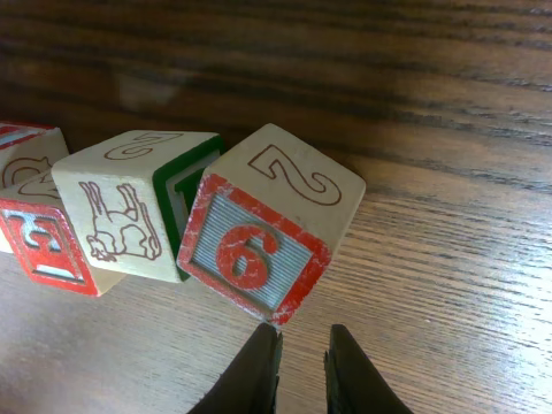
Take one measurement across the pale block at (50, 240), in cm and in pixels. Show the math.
Real span ~ 3.8 cm
Edge pixels: (12, 187), (90, 295)
Span in pixels = sqrt((90 - 12)**2 + (295 - 187)**2) = 133 px
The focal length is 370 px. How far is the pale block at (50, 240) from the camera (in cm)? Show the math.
Depth = focal length * real span / span in pixels = 370 * 3.8 / 133 = 10.6 cm
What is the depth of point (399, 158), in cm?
8.8
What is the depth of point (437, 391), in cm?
12.0
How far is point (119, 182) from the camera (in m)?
0.081
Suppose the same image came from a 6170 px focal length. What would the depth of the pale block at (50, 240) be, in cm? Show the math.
Depth = focal length * real span / span in pixels = 6170 * 3.8 / 133 = 176.3 cm
